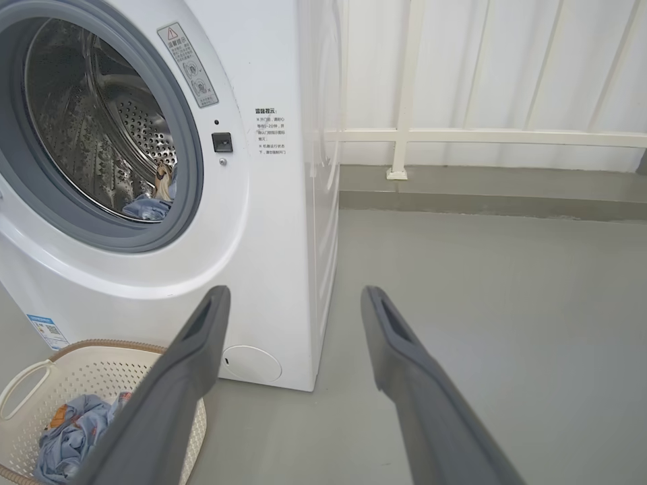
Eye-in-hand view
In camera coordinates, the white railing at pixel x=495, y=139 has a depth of 1073 mm.
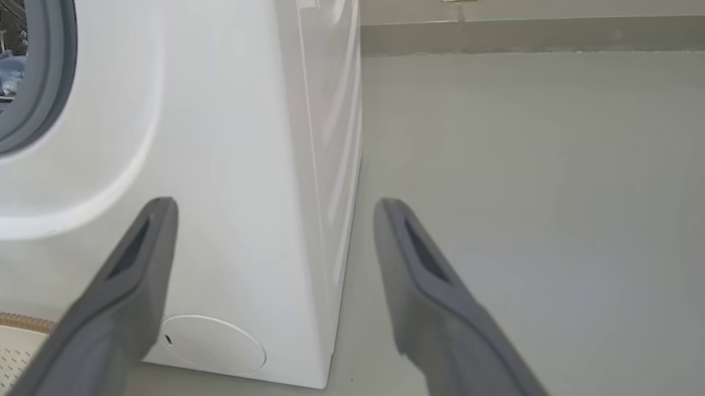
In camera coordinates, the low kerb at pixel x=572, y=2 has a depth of 976 mm.
